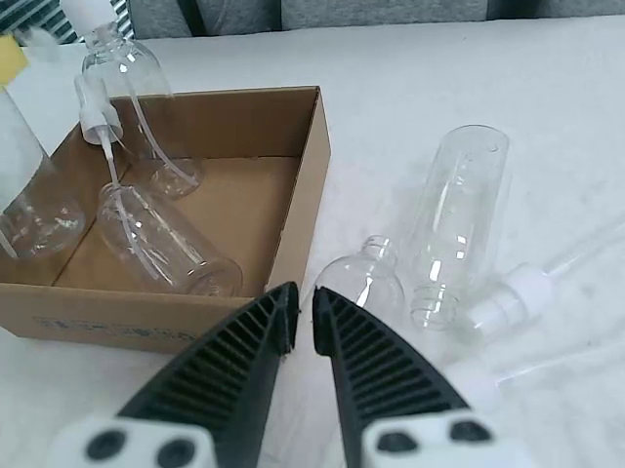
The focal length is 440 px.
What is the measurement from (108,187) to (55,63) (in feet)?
0.872

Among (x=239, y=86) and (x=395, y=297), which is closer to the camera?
(x=395, y=297)

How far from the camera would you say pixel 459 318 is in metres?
0.213

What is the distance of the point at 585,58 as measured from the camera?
1.134 ft

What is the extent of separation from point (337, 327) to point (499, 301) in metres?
0.126

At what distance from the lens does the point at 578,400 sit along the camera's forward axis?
0.185m

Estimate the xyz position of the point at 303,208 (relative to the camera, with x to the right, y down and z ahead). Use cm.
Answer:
(-0.9, -1.4, 23.4)

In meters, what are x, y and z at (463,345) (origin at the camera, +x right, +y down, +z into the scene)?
(0.066, 0.052, 0.205)

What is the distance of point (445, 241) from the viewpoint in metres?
0.245

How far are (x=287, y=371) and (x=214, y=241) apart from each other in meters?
0.097

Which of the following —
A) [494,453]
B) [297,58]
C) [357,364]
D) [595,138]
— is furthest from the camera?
[297,58]

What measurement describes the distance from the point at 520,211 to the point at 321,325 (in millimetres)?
179

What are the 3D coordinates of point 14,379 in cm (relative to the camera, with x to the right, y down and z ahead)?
(-15.3, 7.3, 22.0)

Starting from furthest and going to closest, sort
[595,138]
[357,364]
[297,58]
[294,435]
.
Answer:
1. [297,58]
2. [595,138]
3. [294,435]
4. [357,364]

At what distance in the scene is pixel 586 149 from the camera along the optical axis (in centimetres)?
28.1

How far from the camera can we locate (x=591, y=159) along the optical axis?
274 mm

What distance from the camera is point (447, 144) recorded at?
0.960 feet

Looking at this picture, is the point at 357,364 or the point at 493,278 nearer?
the point at 357,364

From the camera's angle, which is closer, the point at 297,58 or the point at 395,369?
the point at 395,369

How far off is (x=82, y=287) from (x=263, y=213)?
0.370ft

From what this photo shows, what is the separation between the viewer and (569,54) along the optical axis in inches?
13.82

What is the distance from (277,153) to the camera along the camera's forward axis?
30.0cm

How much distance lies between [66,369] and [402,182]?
21.3cm
